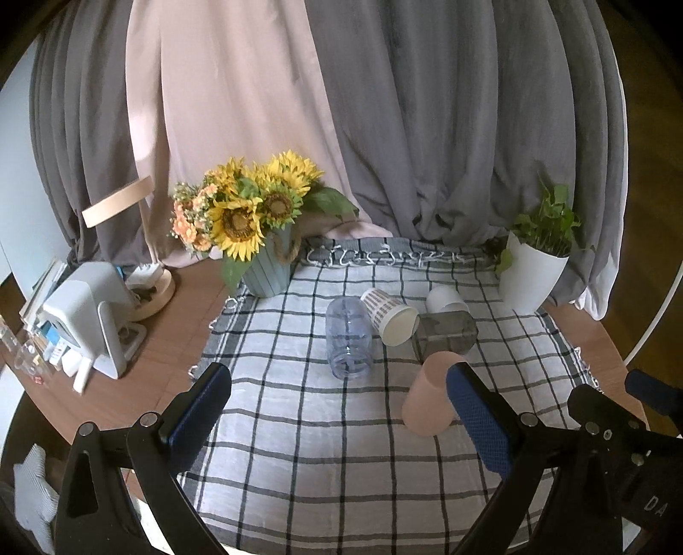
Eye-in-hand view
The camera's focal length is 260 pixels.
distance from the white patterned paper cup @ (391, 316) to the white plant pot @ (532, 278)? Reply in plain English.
Between the white patterned paper cup @ (391, 316) and the white plant pot @ (532, 278), the distance is 29.4 centimetres.
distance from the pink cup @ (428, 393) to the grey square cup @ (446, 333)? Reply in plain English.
Between the pink cup @ (428, 393) and the grey square cup @ (446, 333), the distance is 14.3 centimetres.
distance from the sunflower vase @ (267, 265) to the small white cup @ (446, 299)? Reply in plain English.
Between the sunflower vase @ (267, 265) and the small white cup @ (446, 299), the distance is 32.0 centimetres.
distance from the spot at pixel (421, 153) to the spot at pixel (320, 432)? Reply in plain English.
Between the spot at pixel (421, 153) and the spot at pixel (320, 432), the distance is 51.7 centimetres.
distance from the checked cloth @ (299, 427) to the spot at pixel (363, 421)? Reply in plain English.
Between the checked cloth @ (299, 427) and the spot at pixel (363, 421), the distance is 8.5 centimetres.
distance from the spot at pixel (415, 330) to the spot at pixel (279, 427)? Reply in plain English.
Between the spot at pixel (415, 330) and the spot at pixel (279, 427), the distance is 26.1 centimetres.
